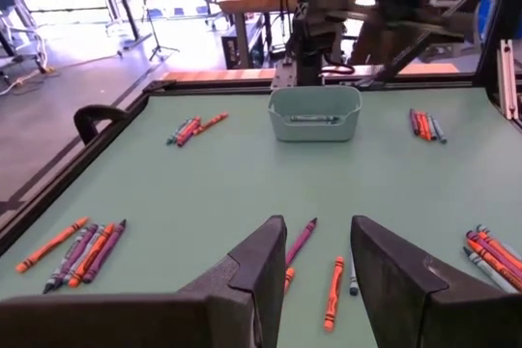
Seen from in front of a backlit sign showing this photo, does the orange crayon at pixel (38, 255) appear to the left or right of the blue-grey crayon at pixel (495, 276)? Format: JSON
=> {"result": "left"}
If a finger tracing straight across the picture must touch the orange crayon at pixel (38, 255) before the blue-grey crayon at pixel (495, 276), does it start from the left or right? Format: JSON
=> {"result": "left"}
